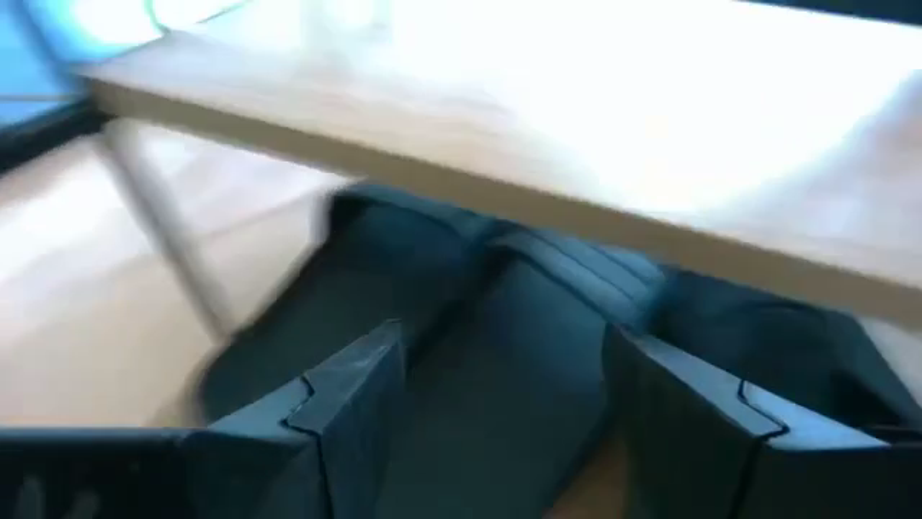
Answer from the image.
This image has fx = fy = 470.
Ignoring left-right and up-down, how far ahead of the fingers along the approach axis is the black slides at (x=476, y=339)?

9.4 cm

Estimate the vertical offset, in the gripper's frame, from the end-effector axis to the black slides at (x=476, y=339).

down: 5.0 cm

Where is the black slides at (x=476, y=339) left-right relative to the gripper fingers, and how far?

left: 0.5 cm

